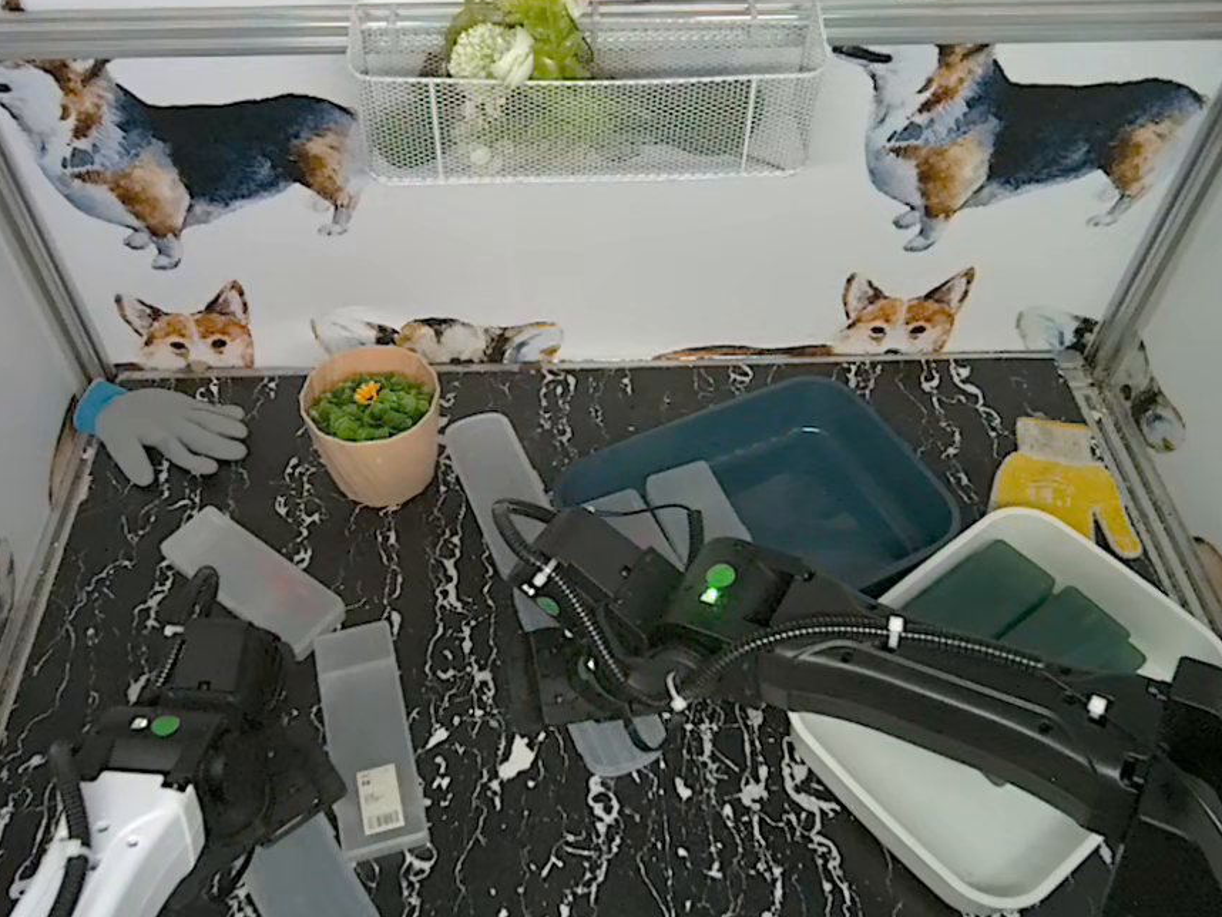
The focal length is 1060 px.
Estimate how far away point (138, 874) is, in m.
0.518
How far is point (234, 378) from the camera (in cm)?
125.4
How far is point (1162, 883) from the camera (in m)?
0.451
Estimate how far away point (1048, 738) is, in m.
0.478
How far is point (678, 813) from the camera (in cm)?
90.3
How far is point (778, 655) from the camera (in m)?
0.536
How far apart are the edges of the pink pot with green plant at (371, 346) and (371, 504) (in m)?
0.163
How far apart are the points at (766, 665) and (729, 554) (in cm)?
7.0
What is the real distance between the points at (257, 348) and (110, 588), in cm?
34.9
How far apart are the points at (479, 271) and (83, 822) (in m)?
0.790
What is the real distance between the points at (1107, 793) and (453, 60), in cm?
70.6
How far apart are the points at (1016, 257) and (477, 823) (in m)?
0.831
